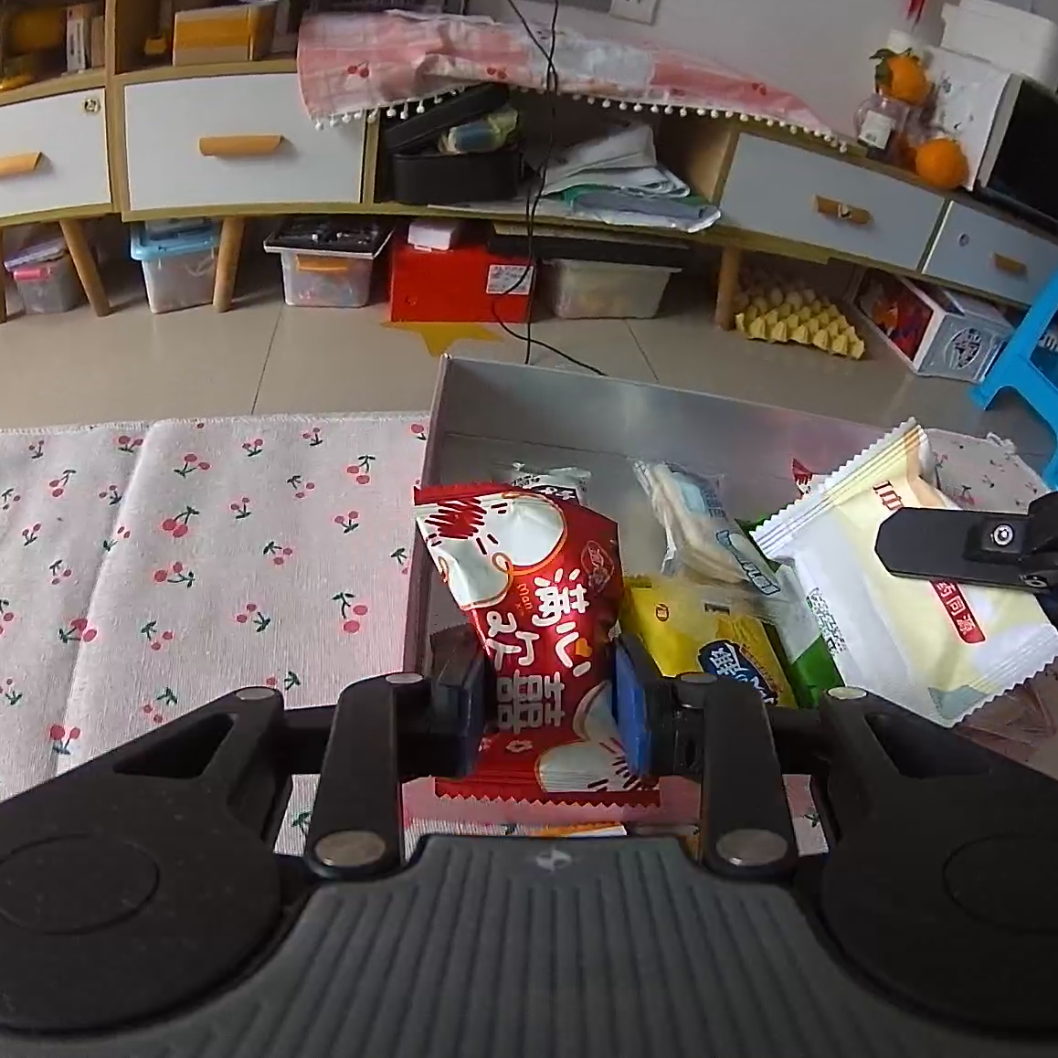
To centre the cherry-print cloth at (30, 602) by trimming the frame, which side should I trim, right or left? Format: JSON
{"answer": "right"}
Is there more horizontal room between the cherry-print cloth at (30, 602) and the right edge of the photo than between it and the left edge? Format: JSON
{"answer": "yes"}
